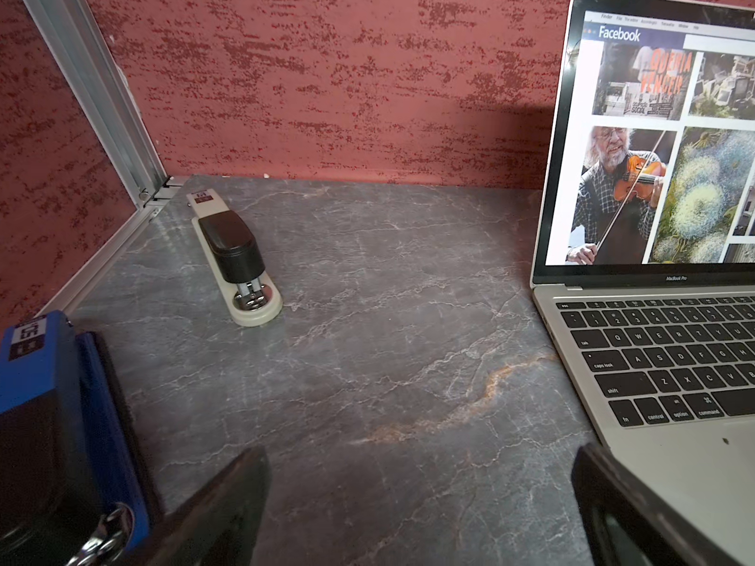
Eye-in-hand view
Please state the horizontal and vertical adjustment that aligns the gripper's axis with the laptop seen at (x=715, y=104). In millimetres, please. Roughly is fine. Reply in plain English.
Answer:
Slide 241 millimeters right and 91 millimeters up.
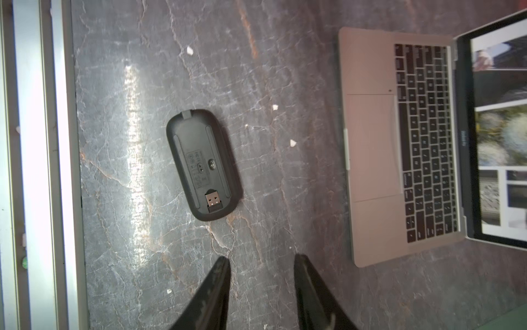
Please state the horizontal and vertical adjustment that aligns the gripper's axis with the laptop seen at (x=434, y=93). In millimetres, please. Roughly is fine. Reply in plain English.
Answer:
Slide 272 millimeters right and 48 millimeters up.
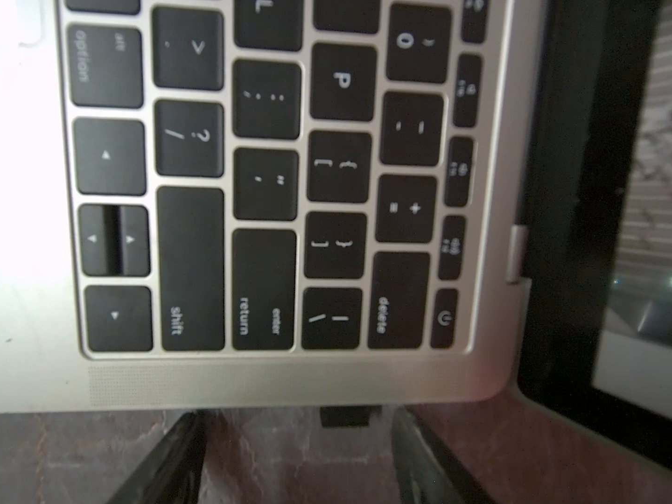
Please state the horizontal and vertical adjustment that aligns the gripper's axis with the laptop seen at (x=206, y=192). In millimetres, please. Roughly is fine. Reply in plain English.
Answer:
Slide 23 millimeters left and 65 millimeters up.
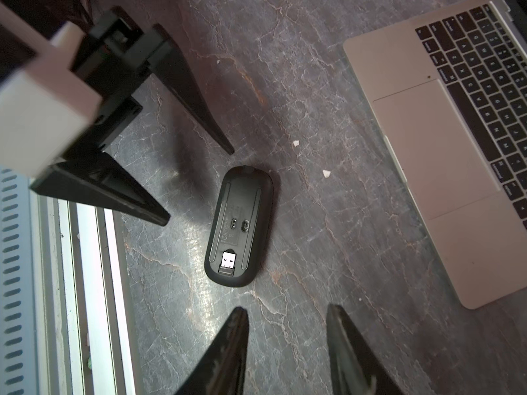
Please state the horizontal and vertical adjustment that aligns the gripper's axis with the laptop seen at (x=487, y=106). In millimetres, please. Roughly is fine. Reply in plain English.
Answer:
Slide 233 millimeters right and 58 millimeters up.
